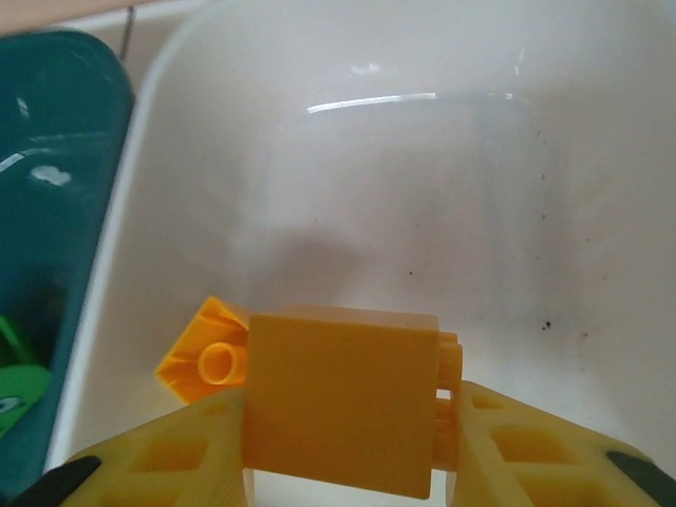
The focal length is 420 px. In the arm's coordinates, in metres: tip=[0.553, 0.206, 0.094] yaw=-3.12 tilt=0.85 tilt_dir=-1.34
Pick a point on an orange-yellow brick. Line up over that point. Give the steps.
Orange-yellow brick: pixel (343, 406)
Spot straight below the gripper: (346, 411)
Error right in the image ≈ 0.003 m
Error up in the image ≈ 0.001 m
Image right, in the arm's axes = (cos(yaw), sin(yaw)) = (cos(-3.12), sin(-3.12)) = (-1.000, -0.022)
Image up, in the arm's axes = (-sin(yaw), cos(yaw)) = (0.022, -1.000)
Move = error right · image right + error up · image up = 0.003 · (-1.000, -0.022) + 0.001 · (0.022, -1.000) = (-0.003, -0.001) m
Goal = tip + move = (0.553, 0.206) + (-0.003, -0.001) = (0.550, 0.205) m
Distance to move = √((-0.003)² + (-0.001)²) = 0.003 m
Already lined up (within 0.02 m)? 0.003 < 0.02, so yes
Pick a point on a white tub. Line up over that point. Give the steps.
White tub: pixel (423, 190)
Spot straight below the gripper: (346, 411)
Error right in the image ≈ 0.020 m
Error up in the image ≈ 0.087 m
Image right, in the arm's axes = (cos(yaw), sin(yaw)) = (cos(-3.12), sin(-3.12)) = (-1.000, -0.022)
Image up, in the arm's axes = (-sin(yaw), cos(yaw)) = (0.022, -1.000)
Move = error right · image right + error up · image up = 0.020 · (-1.000, -0.022) + 0.087 · (0.022, -1.000) = (-0.018, -0.087) m
Goal = tip + move = (0.553, 0.206) + (-0.018, -0.087) = (0.535, 0.119) m
Distance to move = √((-0.018)² + (-0.087)²) = 0.089 m
Already lined up (within 0.02 m)? 0.089 ≥ 0.02, so no
